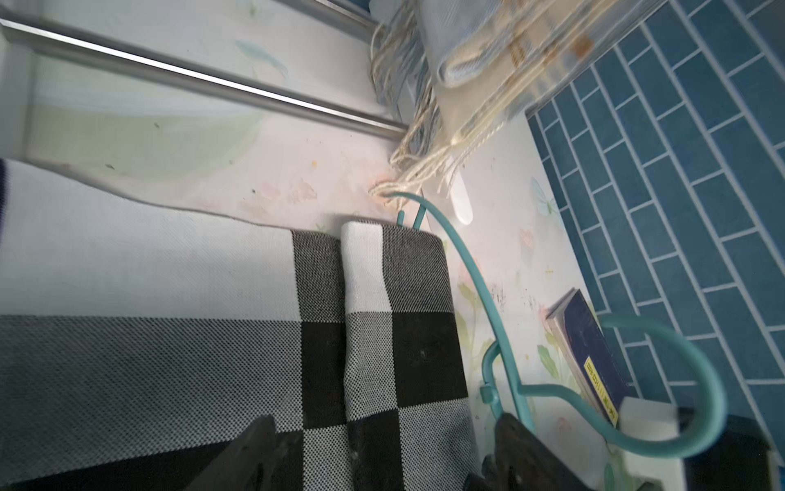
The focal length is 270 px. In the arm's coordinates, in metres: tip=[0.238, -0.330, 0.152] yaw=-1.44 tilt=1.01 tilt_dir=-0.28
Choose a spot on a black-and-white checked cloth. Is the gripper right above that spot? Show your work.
Black-and-white checked cloth: pixel (181, 324)
Going straight down, the gripper lands at: (286, 406)
Gap right in the image ≈ -0.074 m
Gap up in the image ≈ 0.046 m
Image right, in the arm's axes = (cos(yaw), sin(yaw)) = (cos(-1.44), sin(-1.44)) = (0.130, -0.991)
Image up, in the arm's axes = (-sin(yaw), cos(yaw)) = (0.991, 0.130)
Move = gap right × image right + gap up × image up = -0.074 × (0.130, -0.991) + 0.046 × (0.991, 0.130) = (0.036, 0.079) m
New position = tip + move = (0.238, -0.330) + (0.036, 0.079) = (0.274, -0.251) m
Distance to move = √(0.036² + 0.079²) = 0.087 m
Lined up (within 0.02 m)? 0.087 ≥ 0.02, so no
